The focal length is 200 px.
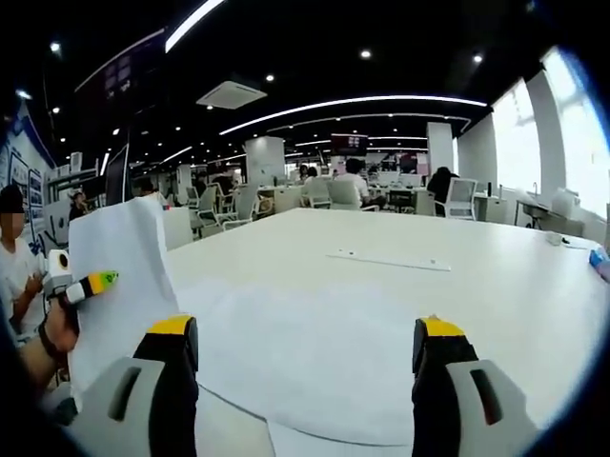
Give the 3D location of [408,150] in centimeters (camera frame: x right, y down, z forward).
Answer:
(290.0, -225.8, 479.5)

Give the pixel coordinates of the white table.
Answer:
[496,286]

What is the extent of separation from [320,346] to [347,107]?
524.7 centimetres

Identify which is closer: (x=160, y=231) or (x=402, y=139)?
(x=160, y=231)

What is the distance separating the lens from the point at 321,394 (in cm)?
14.2

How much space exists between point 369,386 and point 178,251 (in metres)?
0.61

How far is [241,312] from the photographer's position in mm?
274

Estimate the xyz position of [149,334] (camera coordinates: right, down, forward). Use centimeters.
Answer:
(-7.5, 5.0, 6.5)

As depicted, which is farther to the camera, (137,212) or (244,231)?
(244,231)

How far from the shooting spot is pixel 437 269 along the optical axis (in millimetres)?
352

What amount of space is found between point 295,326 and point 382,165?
18.531ft

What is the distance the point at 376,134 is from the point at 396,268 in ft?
18.81

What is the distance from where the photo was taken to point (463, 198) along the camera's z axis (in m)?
1.90

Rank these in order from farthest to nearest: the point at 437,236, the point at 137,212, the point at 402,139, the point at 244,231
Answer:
the point at 402,139
the point at 244,231
the point at 437,236
the point at 137,212

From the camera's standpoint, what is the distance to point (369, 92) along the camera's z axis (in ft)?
10.49

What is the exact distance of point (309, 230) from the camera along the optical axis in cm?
69.6

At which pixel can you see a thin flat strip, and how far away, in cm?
(391, 260), 41.9 cm

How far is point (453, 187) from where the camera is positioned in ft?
6.04

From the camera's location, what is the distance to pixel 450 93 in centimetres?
242.3
